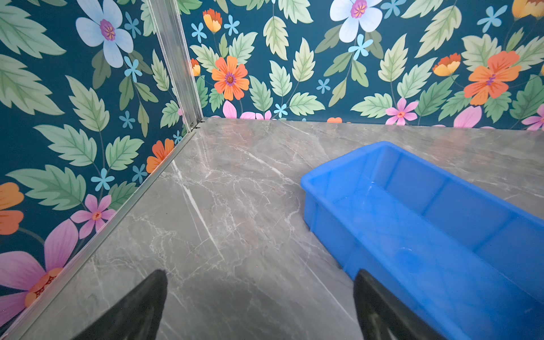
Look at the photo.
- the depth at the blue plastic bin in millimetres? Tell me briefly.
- Looks like 185 mm.
